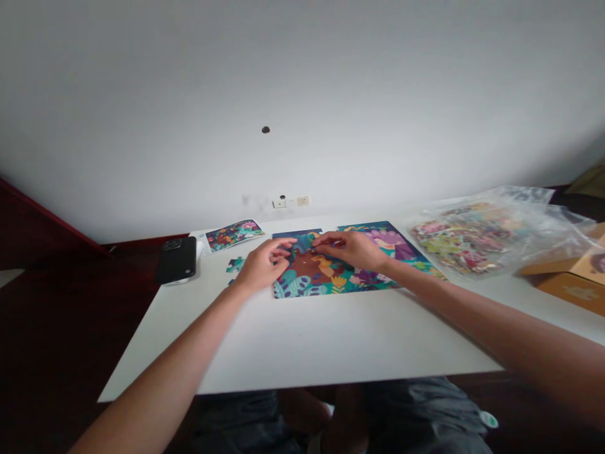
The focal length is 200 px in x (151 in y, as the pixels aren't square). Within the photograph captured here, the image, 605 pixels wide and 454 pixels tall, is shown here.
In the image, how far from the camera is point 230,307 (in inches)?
11.67

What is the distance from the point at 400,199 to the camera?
1.549 meters

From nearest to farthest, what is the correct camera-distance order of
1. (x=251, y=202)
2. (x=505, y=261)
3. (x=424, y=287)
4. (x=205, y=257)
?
(x=424, y=287) < (x=505, y=261) < (x=205, y=257) < (x=251, y=202)

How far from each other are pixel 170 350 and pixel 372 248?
1.204 ft

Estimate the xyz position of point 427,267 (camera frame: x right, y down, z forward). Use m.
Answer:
(0.235, 0.103, 0.406)

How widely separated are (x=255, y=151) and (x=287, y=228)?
2.501 feet

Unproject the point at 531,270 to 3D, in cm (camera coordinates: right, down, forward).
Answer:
(37.1, 9.4, 36.9)

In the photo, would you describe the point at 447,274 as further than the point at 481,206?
No

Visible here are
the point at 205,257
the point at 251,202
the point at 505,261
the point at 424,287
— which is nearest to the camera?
the point at 424,287

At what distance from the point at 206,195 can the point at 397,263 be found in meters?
1.534

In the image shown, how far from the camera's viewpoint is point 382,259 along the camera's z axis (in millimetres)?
343

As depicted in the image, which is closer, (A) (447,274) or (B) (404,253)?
(A) (447,274)

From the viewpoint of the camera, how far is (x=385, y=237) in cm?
48.8

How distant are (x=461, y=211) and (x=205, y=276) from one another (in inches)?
24.57

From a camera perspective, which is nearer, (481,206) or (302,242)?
(302,242)

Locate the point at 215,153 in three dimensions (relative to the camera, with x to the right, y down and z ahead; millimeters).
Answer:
(-581, -645, 1231)

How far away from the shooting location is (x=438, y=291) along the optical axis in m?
0.302

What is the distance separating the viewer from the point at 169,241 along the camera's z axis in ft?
1.532

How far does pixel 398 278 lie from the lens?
33.4cm

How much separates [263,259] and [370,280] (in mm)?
207

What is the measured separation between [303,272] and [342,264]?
84 mm

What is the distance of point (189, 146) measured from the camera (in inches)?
48.76

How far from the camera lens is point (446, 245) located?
0.427 metres
